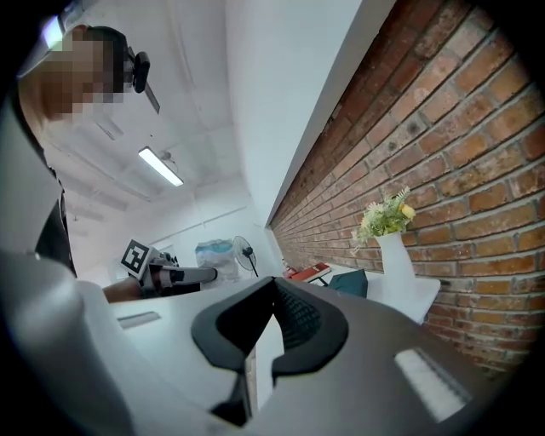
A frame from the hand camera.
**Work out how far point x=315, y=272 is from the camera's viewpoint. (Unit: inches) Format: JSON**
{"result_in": 31}

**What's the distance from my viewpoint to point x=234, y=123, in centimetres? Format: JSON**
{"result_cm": 178}

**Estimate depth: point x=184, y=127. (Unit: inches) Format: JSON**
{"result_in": 61}

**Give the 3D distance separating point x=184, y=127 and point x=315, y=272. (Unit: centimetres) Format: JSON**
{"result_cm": 255}

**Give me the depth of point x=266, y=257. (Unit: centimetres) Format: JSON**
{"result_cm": 307}

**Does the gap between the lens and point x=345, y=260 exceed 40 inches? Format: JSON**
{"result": false}

